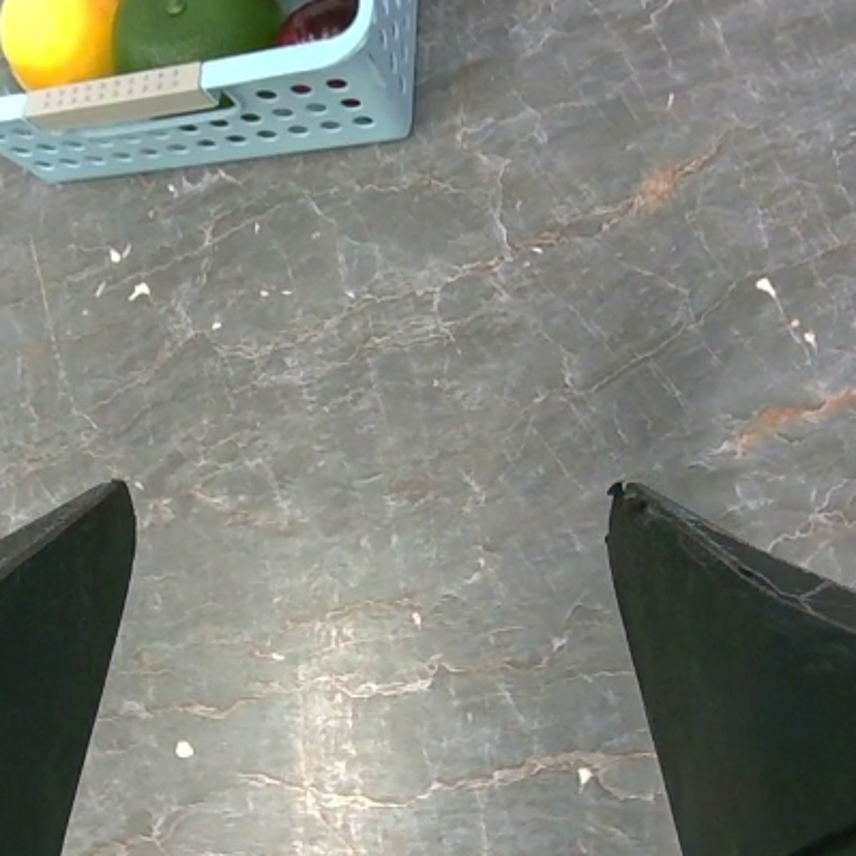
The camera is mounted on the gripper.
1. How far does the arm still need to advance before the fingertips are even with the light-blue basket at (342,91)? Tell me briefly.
Around 213 mm forward.
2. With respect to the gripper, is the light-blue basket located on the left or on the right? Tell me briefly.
The light-blue basket? left.
